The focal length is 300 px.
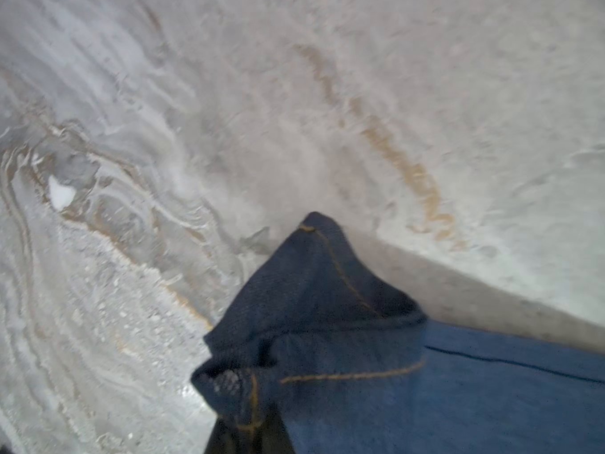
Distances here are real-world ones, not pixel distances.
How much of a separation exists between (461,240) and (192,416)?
0.576ft

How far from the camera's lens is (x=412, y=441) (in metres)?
0.162

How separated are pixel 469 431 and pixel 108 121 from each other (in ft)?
0.821

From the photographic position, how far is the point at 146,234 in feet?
0.547

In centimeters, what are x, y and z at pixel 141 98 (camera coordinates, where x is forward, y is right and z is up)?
(16.4, -9.4, 7.0)

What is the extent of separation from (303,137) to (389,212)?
0.057 meters

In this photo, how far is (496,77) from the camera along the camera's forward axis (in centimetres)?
15.9

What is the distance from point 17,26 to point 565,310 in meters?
0.335

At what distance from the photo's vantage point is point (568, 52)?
157 mm

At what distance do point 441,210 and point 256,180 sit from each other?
93 mm

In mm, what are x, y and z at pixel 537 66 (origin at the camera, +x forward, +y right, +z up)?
(158, 100, 65)

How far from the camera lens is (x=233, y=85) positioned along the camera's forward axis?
6.38 inches

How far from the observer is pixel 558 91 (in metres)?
0.158

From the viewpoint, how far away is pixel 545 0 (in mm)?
157

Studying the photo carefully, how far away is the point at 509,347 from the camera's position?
157 mm

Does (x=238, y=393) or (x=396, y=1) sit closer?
(x=238, y=393)

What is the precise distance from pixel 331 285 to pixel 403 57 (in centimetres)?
10.8

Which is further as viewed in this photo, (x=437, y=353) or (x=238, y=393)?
(x=437, y=353)

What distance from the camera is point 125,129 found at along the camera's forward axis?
0.541ft

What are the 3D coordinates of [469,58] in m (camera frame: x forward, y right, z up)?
(0.159, 0.074, 0.071)
